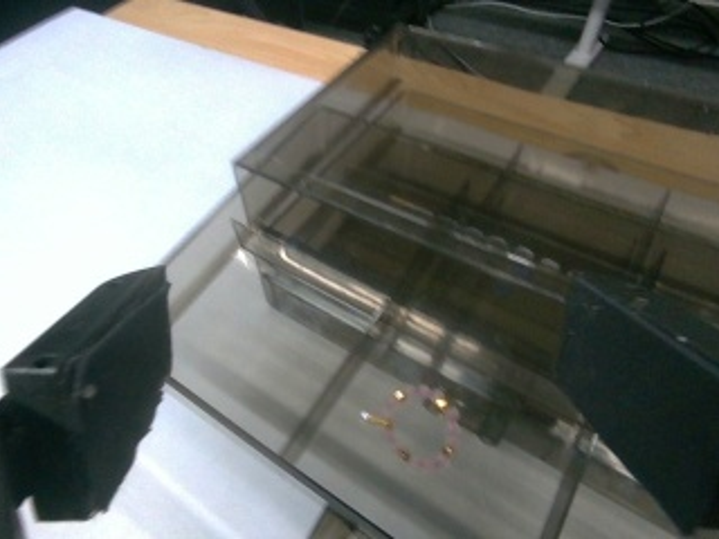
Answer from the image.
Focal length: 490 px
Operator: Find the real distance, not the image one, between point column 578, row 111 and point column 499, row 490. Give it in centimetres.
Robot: 18
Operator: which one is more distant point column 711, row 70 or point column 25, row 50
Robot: point column 711, row 70
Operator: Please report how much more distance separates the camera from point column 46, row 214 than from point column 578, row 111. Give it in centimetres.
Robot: 8
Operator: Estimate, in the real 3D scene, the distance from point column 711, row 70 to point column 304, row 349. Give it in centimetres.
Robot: 169
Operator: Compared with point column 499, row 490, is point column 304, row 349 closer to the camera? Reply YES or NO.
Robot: NO
